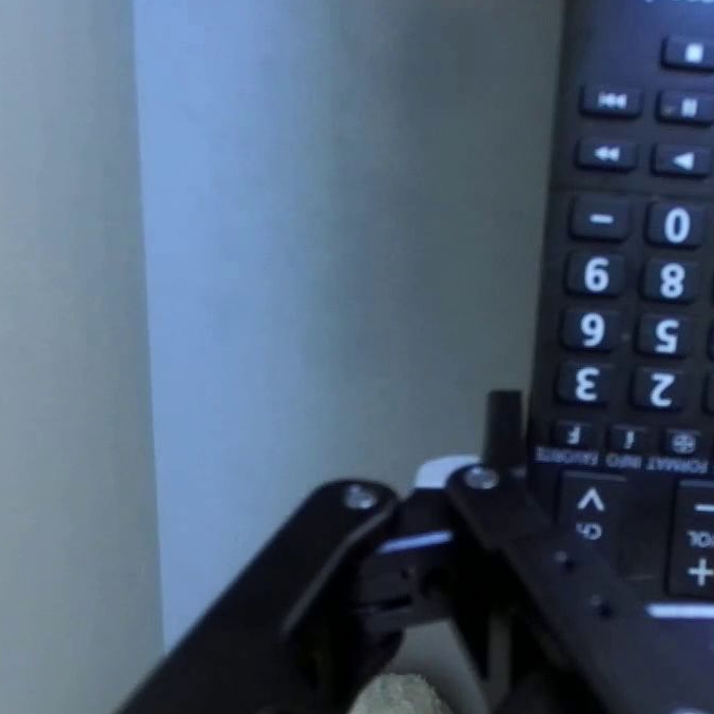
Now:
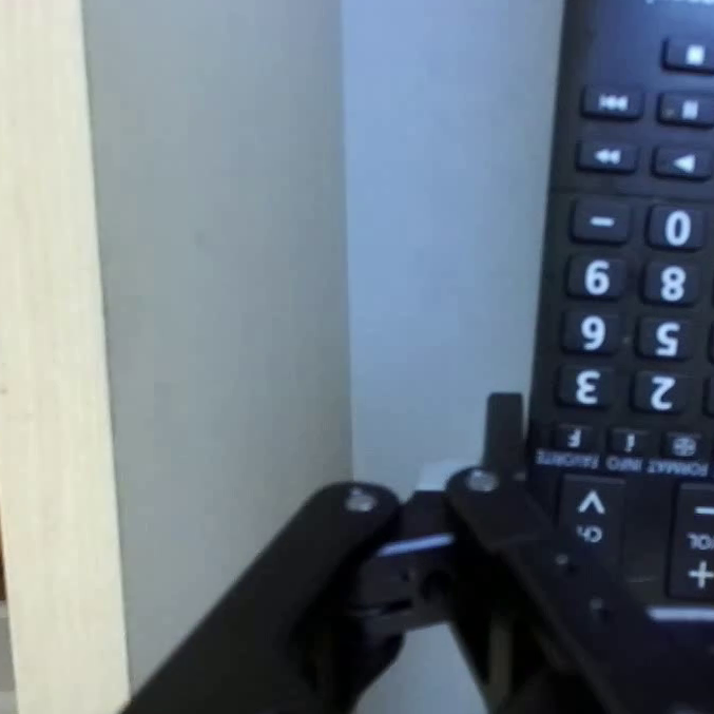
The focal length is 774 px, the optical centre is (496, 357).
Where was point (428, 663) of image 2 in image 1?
hidden
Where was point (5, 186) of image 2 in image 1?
out of view
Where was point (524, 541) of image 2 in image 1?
on the gripper
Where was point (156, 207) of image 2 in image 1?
out of view
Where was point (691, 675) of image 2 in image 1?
on the gripper
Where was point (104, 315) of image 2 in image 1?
out of view
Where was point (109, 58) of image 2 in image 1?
out of view
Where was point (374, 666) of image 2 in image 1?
on the gripper
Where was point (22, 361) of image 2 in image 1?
out of view
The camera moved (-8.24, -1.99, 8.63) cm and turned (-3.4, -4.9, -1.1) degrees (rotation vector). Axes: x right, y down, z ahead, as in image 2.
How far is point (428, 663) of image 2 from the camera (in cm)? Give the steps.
Match in image 1: hidden, so can't triangulate
Estimated depth ≈ 37.0 cm
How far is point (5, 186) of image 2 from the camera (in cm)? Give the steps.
Match in image 1: out of view, so can't triangulate
Estimated depth ≈ 15.7 cm
